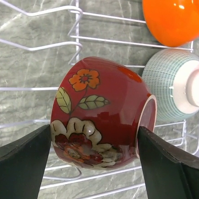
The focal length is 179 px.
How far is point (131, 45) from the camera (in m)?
0.262
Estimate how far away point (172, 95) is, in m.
0.228
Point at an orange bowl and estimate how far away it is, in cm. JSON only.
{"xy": [180, 18], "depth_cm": 21.4}
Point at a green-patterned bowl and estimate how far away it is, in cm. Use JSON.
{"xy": [173, 88], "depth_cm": 22.6}
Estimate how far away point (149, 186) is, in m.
0.113
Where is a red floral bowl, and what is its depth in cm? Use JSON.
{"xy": [96, 114], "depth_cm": 12.8}
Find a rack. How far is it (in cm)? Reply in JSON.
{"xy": [20, 45], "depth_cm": 20.8}
